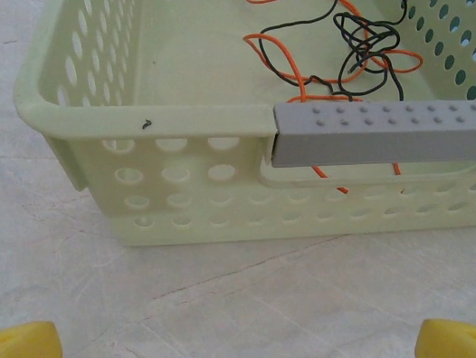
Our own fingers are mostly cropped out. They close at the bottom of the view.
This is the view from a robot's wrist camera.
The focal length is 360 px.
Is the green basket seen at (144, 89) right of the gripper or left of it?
left

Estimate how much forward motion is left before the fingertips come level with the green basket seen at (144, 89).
15.5 cm

